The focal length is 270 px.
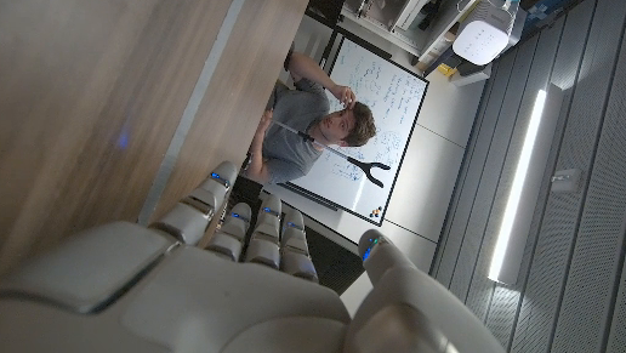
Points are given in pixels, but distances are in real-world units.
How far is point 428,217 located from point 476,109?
1.09m

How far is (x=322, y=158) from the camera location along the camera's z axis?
205.4 centimetres

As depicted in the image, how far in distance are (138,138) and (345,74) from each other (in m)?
2.20

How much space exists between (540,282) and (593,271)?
249 mm

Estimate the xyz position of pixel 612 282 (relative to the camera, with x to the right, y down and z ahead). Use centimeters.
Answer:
(132.7, 43.4, 114.3)

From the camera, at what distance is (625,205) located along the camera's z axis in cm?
122.2

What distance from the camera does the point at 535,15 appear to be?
7.313ft

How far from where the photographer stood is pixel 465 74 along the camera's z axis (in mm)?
2415

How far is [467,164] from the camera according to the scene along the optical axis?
242.4cm

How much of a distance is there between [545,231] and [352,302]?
1.39 meters

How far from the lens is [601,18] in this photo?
5.853 ft

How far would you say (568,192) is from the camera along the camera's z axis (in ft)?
4.88

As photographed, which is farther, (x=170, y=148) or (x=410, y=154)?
(x=410, y=154)

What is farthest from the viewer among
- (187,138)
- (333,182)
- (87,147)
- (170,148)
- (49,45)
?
(333,182)

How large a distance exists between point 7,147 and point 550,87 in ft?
8.00

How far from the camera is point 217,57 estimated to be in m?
0.20

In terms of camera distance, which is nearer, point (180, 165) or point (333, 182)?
point (180, 165)

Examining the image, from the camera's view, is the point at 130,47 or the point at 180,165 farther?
the point at 180,165

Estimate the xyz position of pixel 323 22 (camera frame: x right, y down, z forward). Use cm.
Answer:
(8.5, -112.3, 223.9)

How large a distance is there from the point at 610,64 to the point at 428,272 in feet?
5.60

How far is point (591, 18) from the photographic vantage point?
185.1 cm

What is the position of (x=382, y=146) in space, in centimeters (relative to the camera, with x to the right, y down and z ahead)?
(55.6, -21.5, 215.0)

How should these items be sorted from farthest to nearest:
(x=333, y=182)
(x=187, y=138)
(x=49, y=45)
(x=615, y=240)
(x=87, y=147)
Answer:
(x=333, y=182)
(x=615, y=240)
(x=187, y=138)
(x=87, y=147)
(x=49, y=45)
